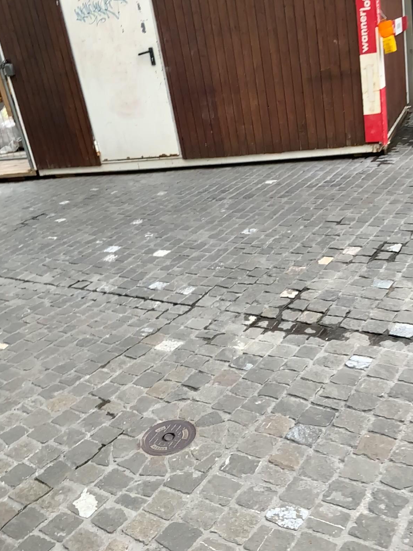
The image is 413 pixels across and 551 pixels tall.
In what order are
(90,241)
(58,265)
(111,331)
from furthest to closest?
(90,241)
(58,265)
(111,331)

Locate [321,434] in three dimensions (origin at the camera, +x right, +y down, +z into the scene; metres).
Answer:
(0.37, 0.51, 1.83)

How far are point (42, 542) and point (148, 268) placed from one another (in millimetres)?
2159

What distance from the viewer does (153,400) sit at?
2.19 meters

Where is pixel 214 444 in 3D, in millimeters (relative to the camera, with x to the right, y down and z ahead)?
(25, 551, 1862)

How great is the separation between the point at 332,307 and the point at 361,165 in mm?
2549

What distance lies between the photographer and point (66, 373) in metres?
2.49

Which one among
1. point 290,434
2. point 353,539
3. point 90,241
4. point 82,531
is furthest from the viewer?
point 90,241

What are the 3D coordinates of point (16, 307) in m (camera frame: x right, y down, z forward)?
(-1.12, 0.19, 3.34)

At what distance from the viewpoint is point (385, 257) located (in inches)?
121

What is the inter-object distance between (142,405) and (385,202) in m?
2.50

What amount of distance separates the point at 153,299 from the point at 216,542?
1.77m

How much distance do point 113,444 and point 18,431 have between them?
0.42 m

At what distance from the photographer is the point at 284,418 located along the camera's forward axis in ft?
6.36

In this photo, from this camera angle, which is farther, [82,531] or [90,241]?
[90,241]

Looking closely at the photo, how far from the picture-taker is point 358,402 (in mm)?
1958

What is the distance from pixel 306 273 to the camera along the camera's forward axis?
3.09m

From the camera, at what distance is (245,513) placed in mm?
1552

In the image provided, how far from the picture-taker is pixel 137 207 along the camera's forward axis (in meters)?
4.89

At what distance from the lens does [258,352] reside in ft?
7.93

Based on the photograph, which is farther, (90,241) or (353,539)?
(90,241)

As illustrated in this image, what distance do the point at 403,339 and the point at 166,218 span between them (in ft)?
8.43

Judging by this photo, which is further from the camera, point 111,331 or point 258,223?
point 258,223
